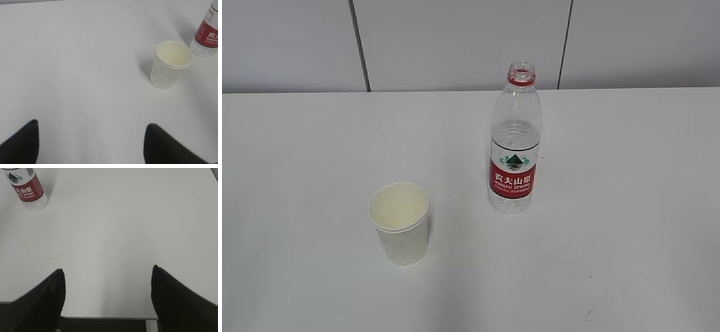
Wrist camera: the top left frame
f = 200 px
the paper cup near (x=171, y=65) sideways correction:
5.8 inches right
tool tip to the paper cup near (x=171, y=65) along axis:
9.9 inches
